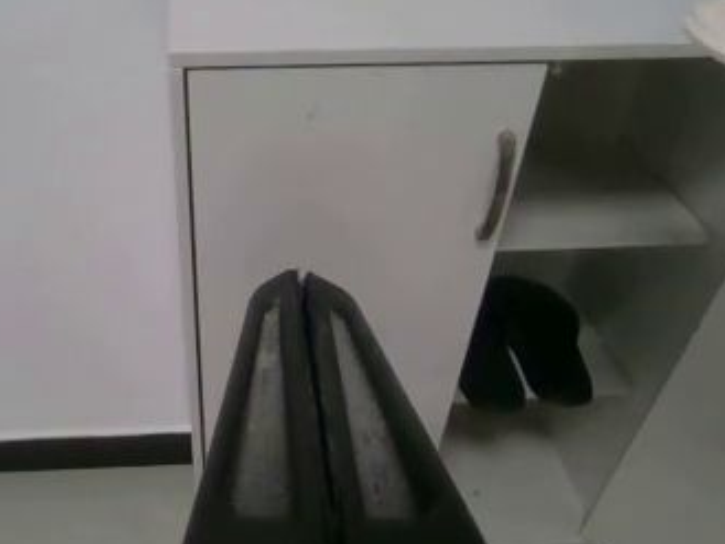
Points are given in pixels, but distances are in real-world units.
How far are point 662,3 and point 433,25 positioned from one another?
17.3 cm

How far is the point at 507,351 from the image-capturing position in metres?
0.81

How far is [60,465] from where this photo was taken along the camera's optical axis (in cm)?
95.6

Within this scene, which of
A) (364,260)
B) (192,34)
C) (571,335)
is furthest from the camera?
(571,335)

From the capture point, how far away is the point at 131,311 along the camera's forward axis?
0.83m

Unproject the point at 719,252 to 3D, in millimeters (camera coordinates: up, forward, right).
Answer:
(15, 679, 301)

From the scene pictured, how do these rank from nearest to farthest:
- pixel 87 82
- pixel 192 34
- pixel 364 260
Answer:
pixel 192 34, pixel 364 260, pixel 87 82

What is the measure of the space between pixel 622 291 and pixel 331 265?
416 millimetres

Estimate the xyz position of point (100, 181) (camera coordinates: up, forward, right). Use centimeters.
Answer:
(9.4, 72.4, -27.1)

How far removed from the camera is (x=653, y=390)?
75.3cm

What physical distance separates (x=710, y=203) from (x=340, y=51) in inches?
16.36

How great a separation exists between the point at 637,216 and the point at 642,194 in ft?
0.14

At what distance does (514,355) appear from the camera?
2.660ft

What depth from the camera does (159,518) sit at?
36.75 inches

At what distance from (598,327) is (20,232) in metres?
0.65

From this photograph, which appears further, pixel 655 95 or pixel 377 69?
pixel 655 95

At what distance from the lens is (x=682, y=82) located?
736 mm

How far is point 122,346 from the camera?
0.86m

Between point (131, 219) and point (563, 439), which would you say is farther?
point (563, 439)

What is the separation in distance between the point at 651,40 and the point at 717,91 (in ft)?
0.83

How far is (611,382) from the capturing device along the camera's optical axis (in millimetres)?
806

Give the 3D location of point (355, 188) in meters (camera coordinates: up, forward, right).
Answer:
(0.055, 0.495, -0.006)

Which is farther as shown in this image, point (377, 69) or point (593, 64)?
point (593, 64)
